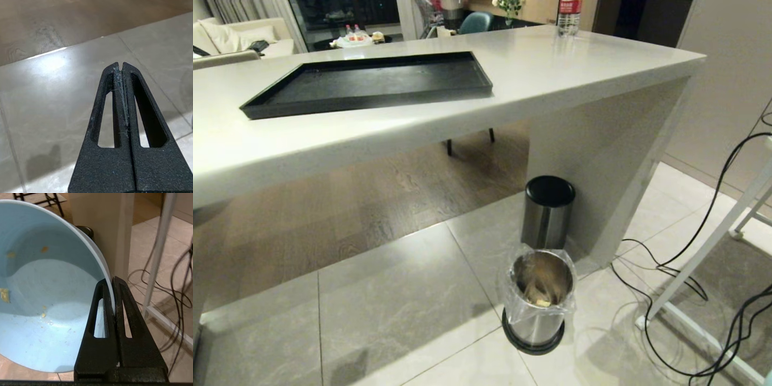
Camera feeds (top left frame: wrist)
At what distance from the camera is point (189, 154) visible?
0.862 metres

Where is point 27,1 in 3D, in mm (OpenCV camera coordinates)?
(-403, -551, 1430)

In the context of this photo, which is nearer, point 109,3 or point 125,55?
point 125,55

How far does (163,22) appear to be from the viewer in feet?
4.392

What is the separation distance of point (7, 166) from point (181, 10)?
1233mm

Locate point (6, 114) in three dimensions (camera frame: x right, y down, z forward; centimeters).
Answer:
(-33.5, 6.7, 93.5)

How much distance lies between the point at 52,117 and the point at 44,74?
229mm

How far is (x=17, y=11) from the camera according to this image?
1.363m

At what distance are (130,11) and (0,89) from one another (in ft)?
2.763

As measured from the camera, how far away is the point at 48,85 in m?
1.030

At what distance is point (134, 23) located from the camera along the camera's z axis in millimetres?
1336

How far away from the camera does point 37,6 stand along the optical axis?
4.591 ft

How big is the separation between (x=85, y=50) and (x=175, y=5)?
681 mm

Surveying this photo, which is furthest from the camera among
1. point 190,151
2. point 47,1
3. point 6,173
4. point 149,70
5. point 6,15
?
point 47,1

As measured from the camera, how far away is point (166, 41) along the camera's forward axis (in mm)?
1241

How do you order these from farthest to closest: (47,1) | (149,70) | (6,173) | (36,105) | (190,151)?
(47,1) > (149,70) > (36,105) > (190,151) > (6,173)

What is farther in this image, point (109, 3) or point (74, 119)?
point (109, 3)

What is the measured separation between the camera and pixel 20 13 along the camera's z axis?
135.4 centimetres

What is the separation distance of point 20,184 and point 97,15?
0.963m

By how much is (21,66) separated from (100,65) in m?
0.343

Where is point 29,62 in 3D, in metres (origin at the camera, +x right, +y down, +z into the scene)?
(-0.302, -0.155, 1.114)

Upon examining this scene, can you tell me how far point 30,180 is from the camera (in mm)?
788

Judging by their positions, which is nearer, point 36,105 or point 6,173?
point 6,173
